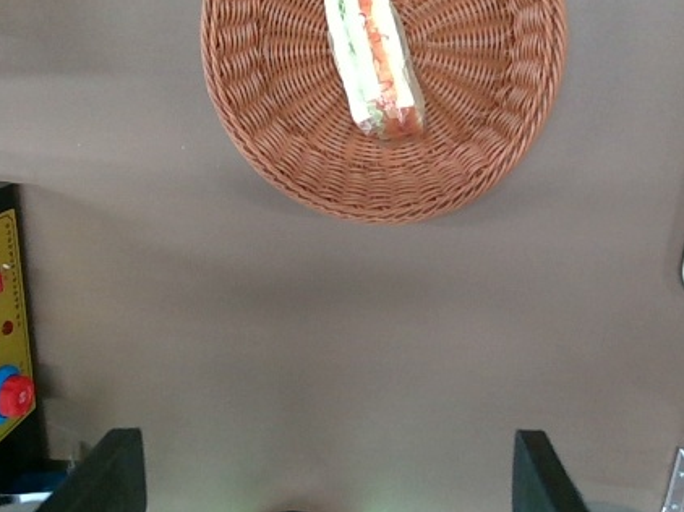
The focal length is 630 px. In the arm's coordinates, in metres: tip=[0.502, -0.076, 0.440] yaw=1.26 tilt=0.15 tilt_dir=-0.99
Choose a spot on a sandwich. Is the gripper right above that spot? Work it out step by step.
Sandwich: at (373, 51)
Where the gripper would land: (410, 163)
Offset right in the image: about -0.023 m
Offset up in the image: about 0.098 m
Image right, in the arm's axes = (cos(yaw), sin(yaw)) = (cos(1.26), sin(1.26)) = (0.306, 0.952)
Image up, in the arm's axes = (-sin(yaw), cos(yaw)) = (-0.952, 0.306)
Move = offset right * image right + offset up * image up = -0.023 * (0.306, 0.952) + 0.098 * (-0.952, 0.306) = (-0.100, 0.008) m
Goal = tip + move = (0.502, -0.076) + (-0.100, 0.008) = (0.402, -0.068) m
Length of the move = sqrt((-0.100)^2 + 0.008^2) = 0.100 m
Lined up (within 0.02 m)? 0.100 >= 0.02, so no
